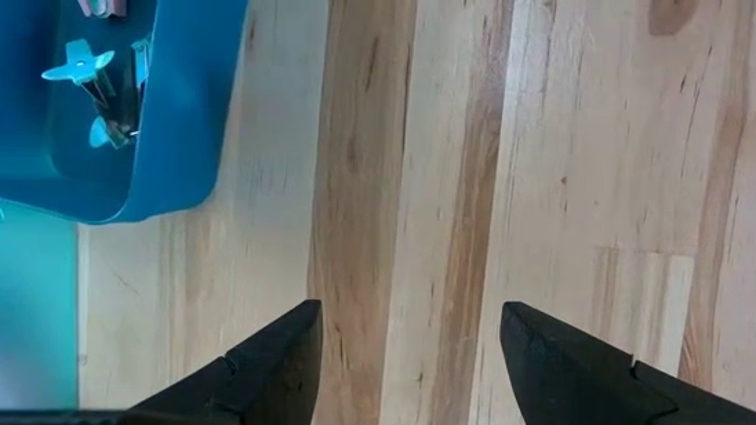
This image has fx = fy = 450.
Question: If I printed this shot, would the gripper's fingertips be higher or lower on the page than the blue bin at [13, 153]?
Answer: Lower.

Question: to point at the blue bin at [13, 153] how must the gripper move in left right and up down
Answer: Left: 20.8cm and up: 2.4cm.

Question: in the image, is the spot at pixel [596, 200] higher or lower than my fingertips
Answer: Higher.

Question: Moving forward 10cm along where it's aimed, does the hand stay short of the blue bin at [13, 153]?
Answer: Yep.

